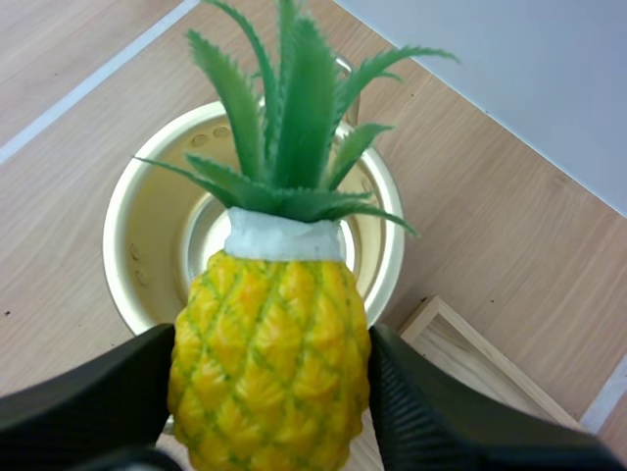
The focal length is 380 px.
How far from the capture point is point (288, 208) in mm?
95

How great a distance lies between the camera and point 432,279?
27.1 cm

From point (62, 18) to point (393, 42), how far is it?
0.292 m

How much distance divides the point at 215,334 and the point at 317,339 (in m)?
0.024

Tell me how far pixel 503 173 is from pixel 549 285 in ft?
0.293

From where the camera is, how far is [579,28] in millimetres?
243

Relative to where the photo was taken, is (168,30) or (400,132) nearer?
(400,132)

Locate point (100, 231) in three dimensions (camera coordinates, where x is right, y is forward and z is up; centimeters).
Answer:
(-16.2, 28.3, 0.6)

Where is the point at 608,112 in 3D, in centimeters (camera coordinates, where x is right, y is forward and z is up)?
(20.1, 25.8, 8.7)

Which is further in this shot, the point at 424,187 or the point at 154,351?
the point at 424,187

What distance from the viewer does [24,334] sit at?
10.41 inches

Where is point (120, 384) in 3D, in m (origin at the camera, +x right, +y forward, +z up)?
(-0.045, 0.087, -0.034)

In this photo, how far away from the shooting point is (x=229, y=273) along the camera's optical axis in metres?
0.095

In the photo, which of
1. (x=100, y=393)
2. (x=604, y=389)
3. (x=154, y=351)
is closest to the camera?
(x=100, y=393)

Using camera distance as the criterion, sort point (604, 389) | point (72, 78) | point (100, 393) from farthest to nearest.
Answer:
1. point (72, 78)
2. point (604, 389)
3. point (100, 393)

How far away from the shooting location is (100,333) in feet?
0.865

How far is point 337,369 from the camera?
0.091 meters

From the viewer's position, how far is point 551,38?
0.839 feet

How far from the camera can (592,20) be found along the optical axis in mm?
237

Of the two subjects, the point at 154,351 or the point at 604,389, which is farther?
the point at 604,389

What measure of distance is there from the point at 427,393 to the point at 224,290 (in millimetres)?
52

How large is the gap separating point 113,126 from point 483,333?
12.78 inches

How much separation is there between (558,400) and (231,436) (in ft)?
0.821
